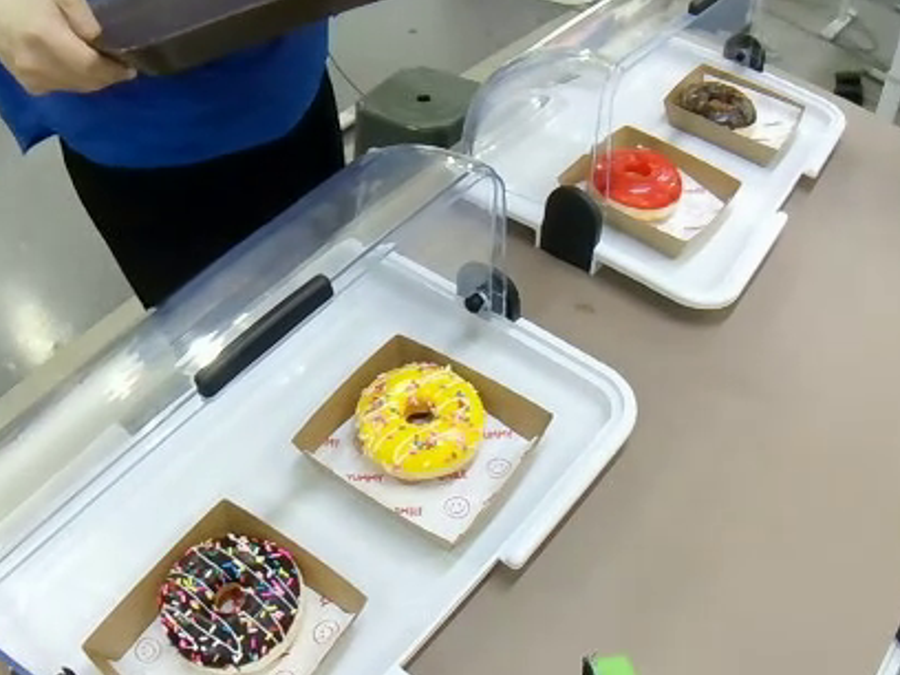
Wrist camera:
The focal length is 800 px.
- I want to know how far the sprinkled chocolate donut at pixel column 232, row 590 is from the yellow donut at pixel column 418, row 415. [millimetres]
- Looks like 187 millimetres.
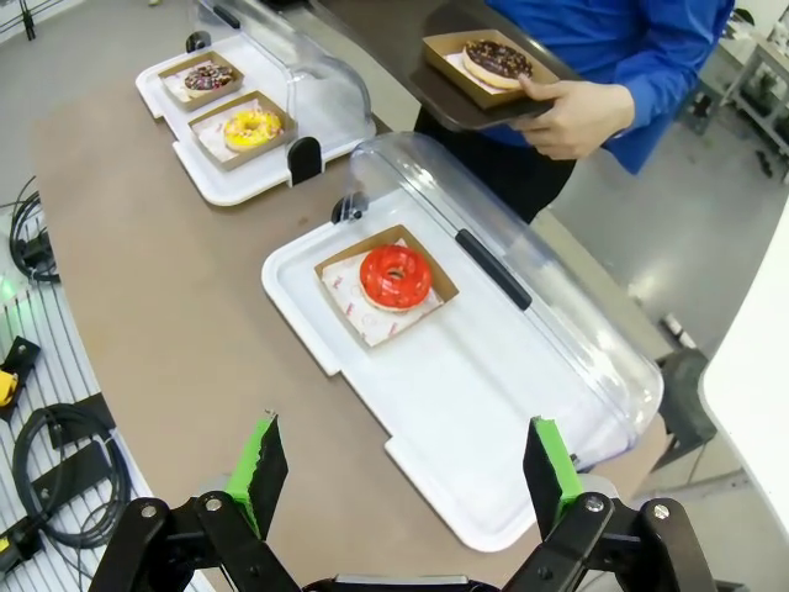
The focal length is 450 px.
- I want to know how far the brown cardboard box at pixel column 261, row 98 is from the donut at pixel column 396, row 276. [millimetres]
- Looks like 413 millimetres.
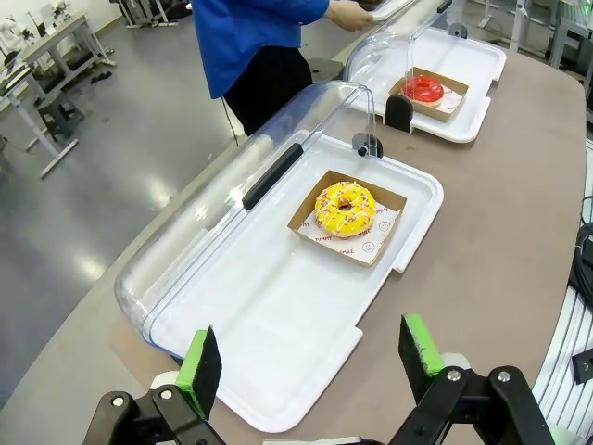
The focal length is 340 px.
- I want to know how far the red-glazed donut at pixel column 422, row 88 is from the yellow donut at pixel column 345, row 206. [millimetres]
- Looks like 344 millimetres.
